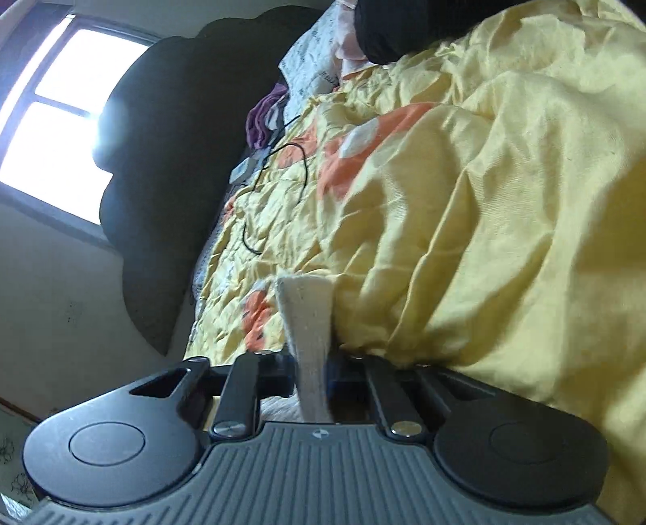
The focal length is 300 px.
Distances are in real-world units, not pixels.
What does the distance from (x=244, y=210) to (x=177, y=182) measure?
1.033 meters

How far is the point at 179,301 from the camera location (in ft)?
4.351

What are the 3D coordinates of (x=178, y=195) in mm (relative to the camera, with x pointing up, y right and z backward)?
(347, -651, -1270)

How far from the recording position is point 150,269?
49.40 inches

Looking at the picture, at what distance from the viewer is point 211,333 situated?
37.0 centimetres

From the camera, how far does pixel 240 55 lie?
4.178ft

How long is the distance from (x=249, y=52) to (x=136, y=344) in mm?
1635

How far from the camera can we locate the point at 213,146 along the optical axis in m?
1.310

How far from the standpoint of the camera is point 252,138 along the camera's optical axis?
924 millimetres

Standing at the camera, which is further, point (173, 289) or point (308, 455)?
point (173, 289)

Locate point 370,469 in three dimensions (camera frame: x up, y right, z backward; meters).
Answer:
(-0.036, 0.009, -0.045)

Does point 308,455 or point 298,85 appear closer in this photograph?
point 308,455

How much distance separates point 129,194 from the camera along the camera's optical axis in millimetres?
1165

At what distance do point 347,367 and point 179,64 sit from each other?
1674 millimetres

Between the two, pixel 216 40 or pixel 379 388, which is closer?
pixel 379 388

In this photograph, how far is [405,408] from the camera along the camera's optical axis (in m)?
0.064

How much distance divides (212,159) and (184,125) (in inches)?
9.16
